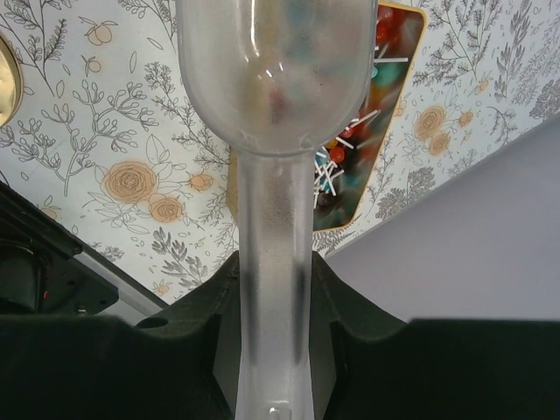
distance camera to the spot at [45, 66] (mm) = 202
the spot at [430, 285]/the spot at [138, 229] closer to camera = spot at [138, 229]
the spot at [309, 159] range from camera (mm) = 101
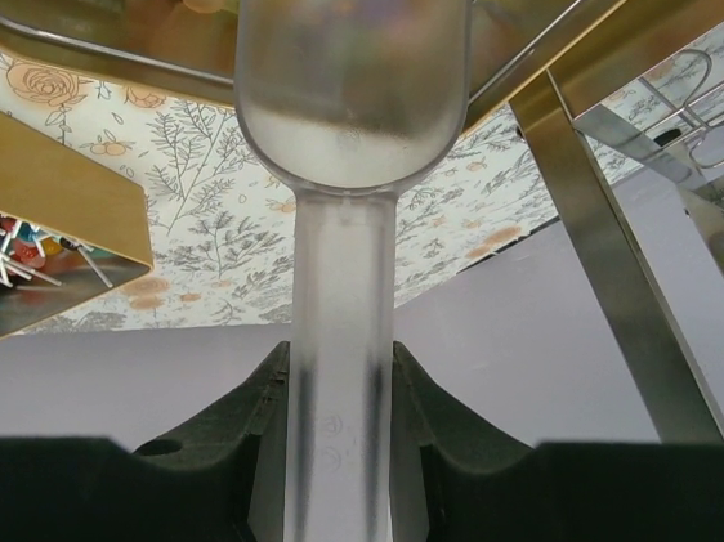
distance camera to the spot at [487, 71] (mm) = 204
the spot at [349, 156]/the spot at [138, 386] closer to camera = spot at [349, 156]
the spot at [496, 52] range from camera (mm) = 202
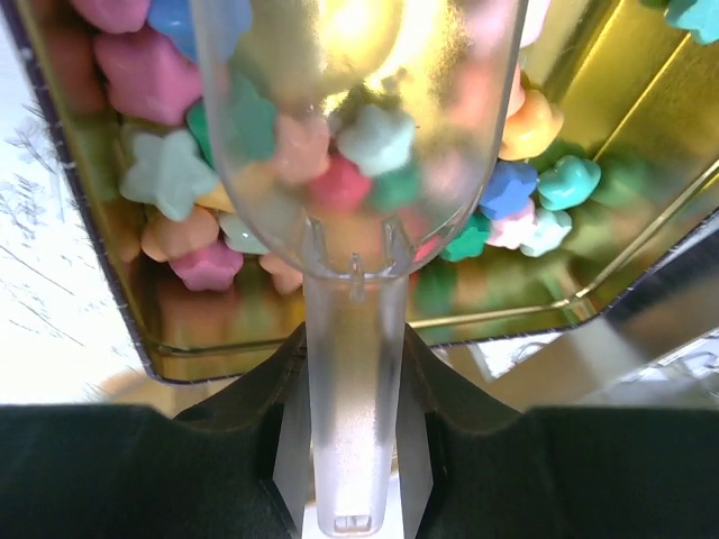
distance camera to the spot at [466, 188] (mm) = 93
the spot at [324, 288]/the spot at [621, 239] closer to camera = spot at [324, 288]
the spot at [616, 166] range from camera (mm) = 154
